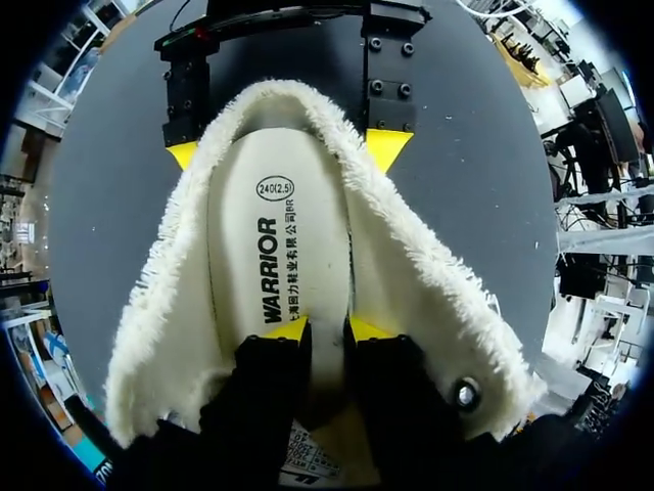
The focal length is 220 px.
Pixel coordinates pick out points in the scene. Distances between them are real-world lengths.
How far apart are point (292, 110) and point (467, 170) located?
11.7cm

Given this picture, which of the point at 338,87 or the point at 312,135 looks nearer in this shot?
the point at 312,135

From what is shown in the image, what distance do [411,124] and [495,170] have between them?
10.3cm

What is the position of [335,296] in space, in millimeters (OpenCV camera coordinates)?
(3, 26, 100)

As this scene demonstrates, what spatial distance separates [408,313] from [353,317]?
0.104 feet

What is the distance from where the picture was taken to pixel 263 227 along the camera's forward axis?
0.310 ft

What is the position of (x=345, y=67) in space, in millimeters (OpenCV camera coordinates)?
(12, -122, 116)

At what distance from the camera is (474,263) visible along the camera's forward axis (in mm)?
120

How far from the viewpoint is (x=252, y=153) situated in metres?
0.091

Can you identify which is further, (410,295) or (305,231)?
(305,231)

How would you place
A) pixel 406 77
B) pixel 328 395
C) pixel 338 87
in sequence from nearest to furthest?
pixel 406 77, pixel 328 395, pixel 338 87

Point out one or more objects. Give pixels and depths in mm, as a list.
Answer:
- insole (308, 234): 97 mm

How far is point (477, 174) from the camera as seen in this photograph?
121 mm

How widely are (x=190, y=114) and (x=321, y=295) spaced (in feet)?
0.357

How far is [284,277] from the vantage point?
0.096m

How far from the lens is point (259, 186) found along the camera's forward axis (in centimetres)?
9.3

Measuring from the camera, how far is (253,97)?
75 millimetres

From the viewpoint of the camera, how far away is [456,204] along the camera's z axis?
12.0 cm
